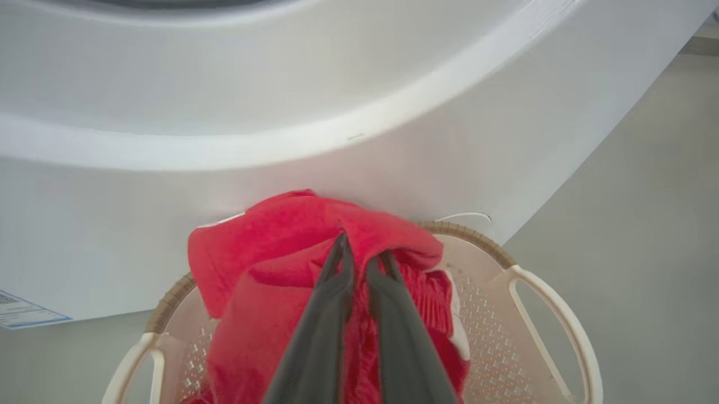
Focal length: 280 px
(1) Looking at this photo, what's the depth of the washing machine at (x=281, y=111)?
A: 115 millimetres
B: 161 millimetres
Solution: B
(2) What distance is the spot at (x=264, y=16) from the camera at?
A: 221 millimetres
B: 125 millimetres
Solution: B
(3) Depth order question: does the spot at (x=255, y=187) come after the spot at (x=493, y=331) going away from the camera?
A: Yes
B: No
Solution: B
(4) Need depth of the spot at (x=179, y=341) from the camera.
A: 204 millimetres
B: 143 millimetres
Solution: A
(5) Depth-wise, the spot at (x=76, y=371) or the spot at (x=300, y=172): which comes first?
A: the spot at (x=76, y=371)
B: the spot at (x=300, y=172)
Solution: B
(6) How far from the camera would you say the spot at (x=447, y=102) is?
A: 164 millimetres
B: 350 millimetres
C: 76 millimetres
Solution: A
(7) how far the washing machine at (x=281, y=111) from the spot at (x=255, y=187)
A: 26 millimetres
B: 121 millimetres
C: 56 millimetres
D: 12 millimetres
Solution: C
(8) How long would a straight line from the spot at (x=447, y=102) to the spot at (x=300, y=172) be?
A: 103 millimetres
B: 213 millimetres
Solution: A
